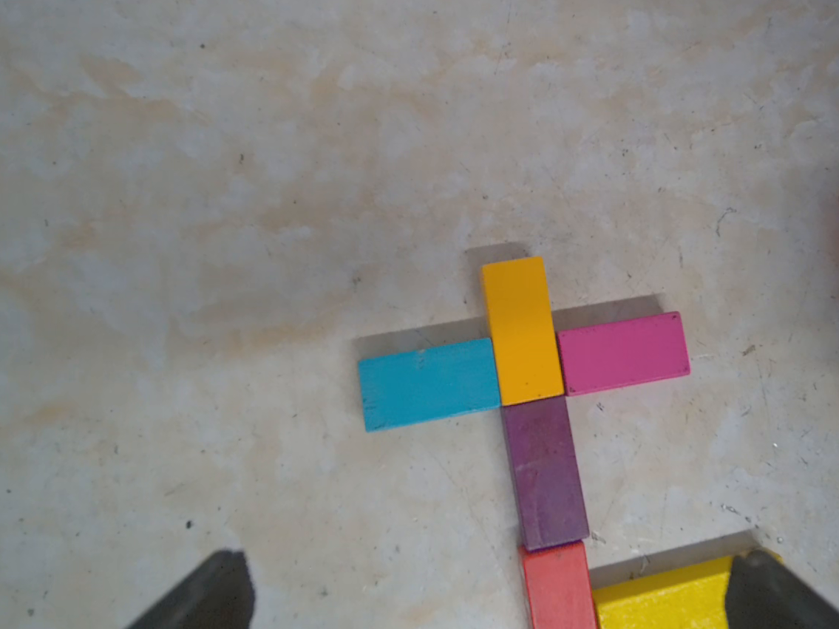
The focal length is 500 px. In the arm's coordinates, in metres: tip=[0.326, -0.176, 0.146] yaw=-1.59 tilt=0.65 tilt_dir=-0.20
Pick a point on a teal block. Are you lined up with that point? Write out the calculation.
Teal block: pixel (435, 383)
Where the gripper would land if lowered straight down: (432, 449)
Error right in the picture ≈ 0.000 m
Error up in the picture ≈ 0.028 m
Picture right, in the arm's axes = (cos(yaw), sin(yaw)) = (cos(-1.59), sin(-1.59)) = (-0.019, -1.000)
Picture up, in the arm's axes = (-sin(yaw), cos(yaw)) = (1.000, -0.019)
Move = error right × picture right + error up × picture up = 0.000 × (-0.019, -1.000) + 0.028 × (1.000, -0.019) = (0.028, -0.001) m
New position = tip + move = (0.326, -0.176) + (0.028, -0.001) = (0.354, -0.177) m
Distance to move = √(0.028² + (-0.001)²) = 0.028 m
Lined up (within 0.02 m)? 0.028 ≥ 0.02, so no
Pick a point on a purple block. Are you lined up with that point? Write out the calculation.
Purple block: pixel (534, 423)
Where the gripper would land if lowered straight down: (432, 449)
Error right in the picture ≈ 0.044 m
Error up in the picture ≈ 0.012 m
Picture right, in the arm's axes = (cos(yaw), sin(yaw)) = (cos(-1.59), sin(-1.59)) = (-0.019, -1.000)
Picture up, in the arm's axes = (-sin(yaw), cos(yaw)) = (1.000, -0.019)
Move = error right × picture right + error up × picture up = 0.044 × (-0.019, -1.000) + 0.012 × (1.000, -0.019) = (0.011, -0.044) m
New position = tip + move = (0.326, -0.176) + (0.011, -0.044) = (0.337, -0.220) m
Distance to move = √(0.011² + (-0.044)²) = 0.045 m
Lined up (within 0.02 m)? 0.045 ≥ 0.02, so no
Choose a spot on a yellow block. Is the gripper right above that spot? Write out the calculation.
Yellow block: pixel (514, 281)
Where the gripper would land if lowered straight down: (432, 449)
Error right in the picture ≈ 0.036 m
Error up in the picture ≈ 0.070 m
Picture right, in the arm's axes = (cos(yaw), sin(yaw)) = (cos(-1.59), sin(-1.59)) = (-0.019, -1.000)
Picture up, in the arm's axes = (-sin(yaw), cos(yaw)) = (1.000, -0.019)
Move = error right × picture right + error up × picture up = 0.036 × (-0.019, -1.000) + 0.070 × (1.000, -0.019) = (0.069, -0.037) m
New position = tip + move = (0.326, -0.176) + (0.069, -0.037) = (0.395, -0.213) m
Distance to move = √(0.069² + (-0.037)²) = 0.078 m
Lined up (within 0.02 m)? 0.078 ≥ 0.02, so no
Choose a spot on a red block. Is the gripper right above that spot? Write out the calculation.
Red block: pixel (558, 577)
Where the gripper would land if lowered straight down: (432, 449)
Error right in the picture ≈ 0.053 m
Error up in the picture ≈ -0.048 m
Picture right, in the arm's axes = (cos(yaw), sin(yaw)) = (cos(-1.59), sin(-1.59)) = (-0.019, -1.000)
Picture up, in the arm's axes = (-sin(yaw), cos(yaw)) = (1.000, -0.019)
Move = error right × picture right + error up × picture up = 0.053 × (-0.019, -1.000) + (-0.048) × (1.000, -0.019) = (-0.049, -0.052) m
New position = tip + move = (0.326, -0.176) + (-0.049, -0.052) = (0.277, -0.228) m
Distance to move = √((-0.049)² + (-0.052)²) = 0.071 m
Lined up (within 0.02 m)? 0.071 ≥ 0.02, so no
